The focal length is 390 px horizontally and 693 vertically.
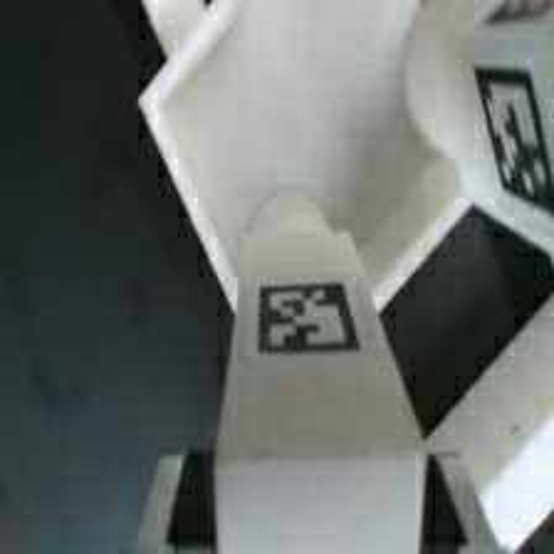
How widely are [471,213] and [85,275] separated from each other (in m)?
0.145

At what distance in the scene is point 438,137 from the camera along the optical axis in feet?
0.406

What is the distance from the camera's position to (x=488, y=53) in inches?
3.39

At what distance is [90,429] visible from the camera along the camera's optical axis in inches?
6.05

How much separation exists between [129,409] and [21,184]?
5.9cm

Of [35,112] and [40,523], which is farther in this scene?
[40,523]

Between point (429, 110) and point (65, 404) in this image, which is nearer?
point (429, 110)

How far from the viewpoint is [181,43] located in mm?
116

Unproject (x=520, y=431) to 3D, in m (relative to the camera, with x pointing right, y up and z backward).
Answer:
(0.082, -0.031, -0.135)

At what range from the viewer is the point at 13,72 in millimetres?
131

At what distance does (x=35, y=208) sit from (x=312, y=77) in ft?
0.331

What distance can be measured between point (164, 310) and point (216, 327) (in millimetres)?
20

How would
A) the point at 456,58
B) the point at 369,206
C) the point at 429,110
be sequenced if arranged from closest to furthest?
1. the point at 456,58
2. the point at 429,110
3. the point at 369,206

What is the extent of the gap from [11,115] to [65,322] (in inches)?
1.74

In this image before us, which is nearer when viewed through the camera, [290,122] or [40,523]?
[290,122]

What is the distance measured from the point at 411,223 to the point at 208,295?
7.4 centimetres

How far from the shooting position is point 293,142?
5.50 inches

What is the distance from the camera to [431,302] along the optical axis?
155 millimetres

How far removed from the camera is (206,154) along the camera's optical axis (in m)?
0.138

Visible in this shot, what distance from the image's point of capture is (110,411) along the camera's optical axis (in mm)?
153

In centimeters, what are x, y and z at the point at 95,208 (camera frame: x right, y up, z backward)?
(-6.6, 1.3, -14.0)

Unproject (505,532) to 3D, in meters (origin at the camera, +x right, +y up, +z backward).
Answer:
(0.080, -0.052, -0.139)

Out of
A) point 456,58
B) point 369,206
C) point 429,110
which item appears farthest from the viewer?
point 369,206
